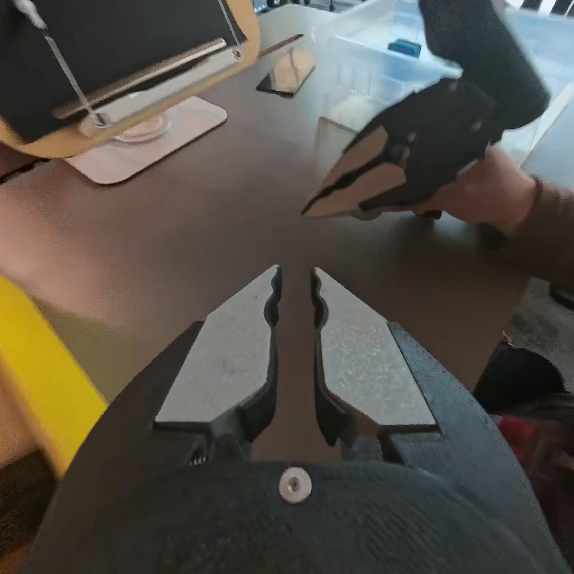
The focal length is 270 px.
depth at the dark table seen at (190, 237) (inches): 12.4
measured depth of point (103, 240) (inches): 12.5
point (413, 487) distance from lens (inches): 1.9
camera range to the phone seen at (287, 74) (inches): 20.3
range the dark table seen at (190, 237) to the phone seen at (287, 74) (inches): 15.9
estimated depth of point (480, 352) (inches): 8.8
point (571, 561)/point (425, 351) closer to camera: point (425, 351)
